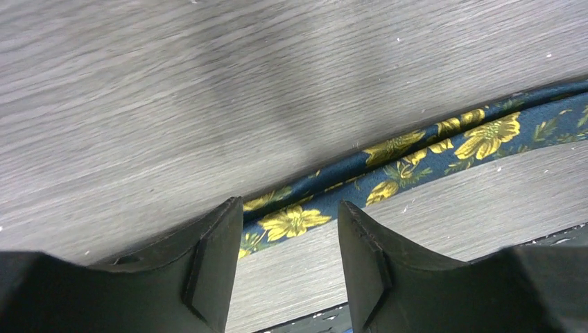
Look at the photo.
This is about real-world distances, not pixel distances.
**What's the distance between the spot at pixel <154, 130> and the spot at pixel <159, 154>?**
0.6 inches.

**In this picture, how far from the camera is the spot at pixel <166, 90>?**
5.5 inches.

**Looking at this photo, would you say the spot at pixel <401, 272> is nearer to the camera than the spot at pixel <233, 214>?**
Yes.

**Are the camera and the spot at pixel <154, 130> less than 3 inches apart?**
No.

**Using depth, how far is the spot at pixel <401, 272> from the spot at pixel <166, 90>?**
5.0 inches.

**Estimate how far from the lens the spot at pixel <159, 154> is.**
6.3 inches.

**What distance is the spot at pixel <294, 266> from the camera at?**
9.8 inches.

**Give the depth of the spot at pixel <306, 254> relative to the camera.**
9.5 inches.

